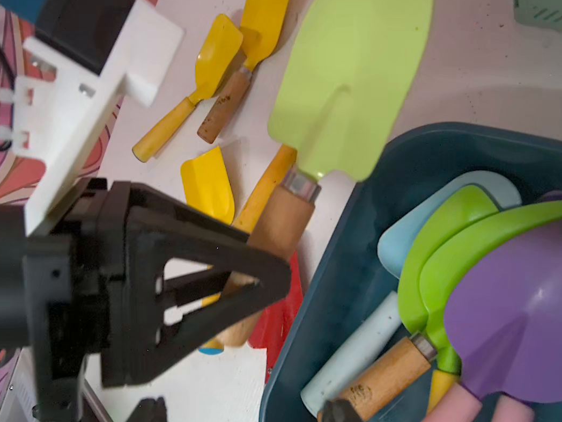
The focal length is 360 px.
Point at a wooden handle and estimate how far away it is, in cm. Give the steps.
Location: (230, 98)
Endpoints: (205, 140), (247, 68)
Apparent span = sqrt((247 - 205)^2 + (140 - 68)^2) = 83 px
Real span ≈ 9.1 cm
Depth = focal length * real span / apparent span = 360 * 9.1 / 83 = 39.5 cm
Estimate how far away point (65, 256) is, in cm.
12.3
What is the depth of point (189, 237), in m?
0.145
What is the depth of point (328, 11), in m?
0.179
